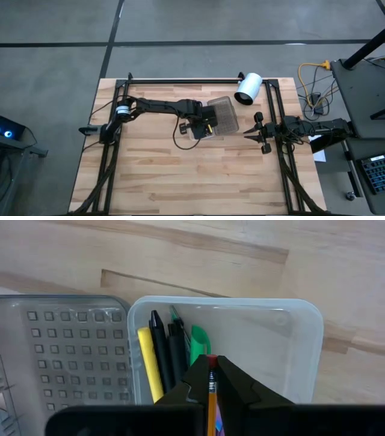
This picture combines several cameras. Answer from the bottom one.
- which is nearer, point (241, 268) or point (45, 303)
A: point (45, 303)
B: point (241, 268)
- B
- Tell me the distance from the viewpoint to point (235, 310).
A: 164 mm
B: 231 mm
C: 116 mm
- A
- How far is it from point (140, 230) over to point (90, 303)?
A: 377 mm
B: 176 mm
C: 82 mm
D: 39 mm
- C
